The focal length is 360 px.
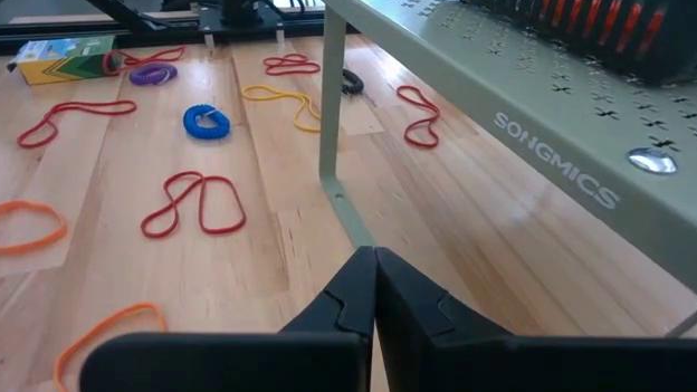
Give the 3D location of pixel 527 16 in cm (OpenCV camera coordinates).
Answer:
(7.4, -7.4, 15.0)

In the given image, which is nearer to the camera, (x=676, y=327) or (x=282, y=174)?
(x=676, y=327)

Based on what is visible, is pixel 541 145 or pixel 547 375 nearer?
pixel 547 375

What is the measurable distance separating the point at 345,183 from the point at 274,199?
0.204 feet

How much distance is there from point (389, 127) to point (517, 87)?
0.282 m

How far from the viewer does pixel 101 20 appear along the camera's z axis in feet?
1.757

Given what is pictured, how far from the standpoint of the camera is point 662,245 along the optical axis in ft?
0.247

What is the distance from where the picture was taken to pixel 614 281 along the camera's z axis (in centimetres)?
24.6

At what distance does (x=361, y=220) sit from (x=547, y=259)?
13.6 centimetres

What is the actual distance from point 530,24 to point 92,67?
48.6 cm

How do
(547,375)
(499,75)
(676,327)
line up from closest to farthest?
(547,375), (499,75), (676,327)

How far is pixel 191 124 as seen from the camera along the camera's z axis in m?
0.356

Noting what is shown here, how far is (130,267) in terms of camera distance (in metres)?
0.234

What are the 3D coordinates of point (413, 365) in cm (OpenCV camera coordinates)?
(1.2, 3.1, 6.6)

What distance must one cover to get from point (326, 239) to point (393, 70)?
32.2 cm

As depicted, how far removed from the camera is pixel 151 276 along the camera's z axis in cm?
23.0

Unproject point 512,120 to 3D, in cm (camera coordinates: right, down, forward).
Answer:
(4.6, -2.1, 10.2)

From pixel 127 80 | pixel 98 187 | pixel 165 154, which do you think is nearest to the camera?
pixel 98 187

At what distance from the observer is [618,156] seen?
0.263 ft

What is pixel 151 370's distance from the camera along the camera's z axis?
3.4 centimetres

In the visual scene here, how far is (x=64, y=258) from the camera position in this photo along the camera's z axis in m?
0.237

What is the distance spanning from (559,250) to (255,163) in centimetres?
25.5

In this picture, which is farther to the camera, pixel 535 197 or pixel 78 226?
pixel 535 197
